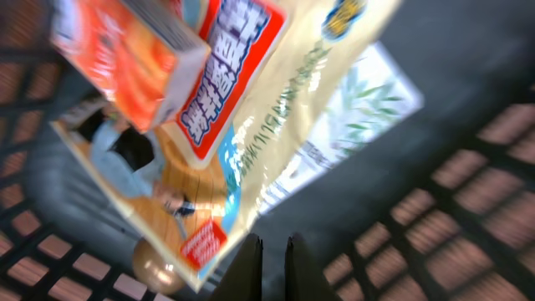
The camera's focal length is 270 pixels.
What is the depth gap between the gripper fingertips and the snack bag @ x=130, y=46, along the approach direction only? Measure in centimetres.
5.9 cm.
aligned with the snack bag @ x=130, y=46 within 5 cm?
No.
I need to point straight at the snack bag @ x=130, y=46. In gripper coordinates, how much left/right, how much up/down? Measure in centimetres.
Left 6.1 cm / up 6.1 cm.
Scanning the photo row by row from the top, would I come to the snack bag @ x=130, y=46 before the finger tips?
Yes.
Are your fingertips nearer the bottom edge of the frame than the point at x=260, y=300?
No.
